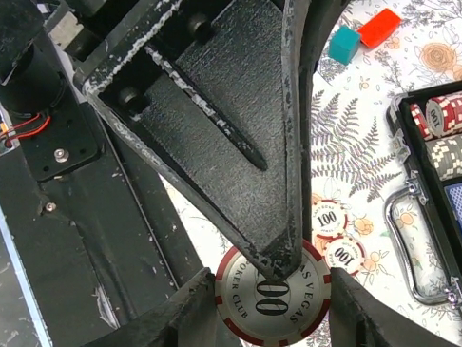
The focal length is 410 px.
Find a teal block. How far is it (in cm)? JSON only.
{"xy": [345, 44], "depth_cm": 43.7}
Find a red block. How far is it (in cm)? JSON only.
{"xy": [375, 30], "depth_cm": 45.1}
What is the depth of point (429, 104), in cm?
40.9
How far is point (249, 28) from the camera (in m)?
0.12
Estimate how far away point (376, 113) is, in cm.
44.0
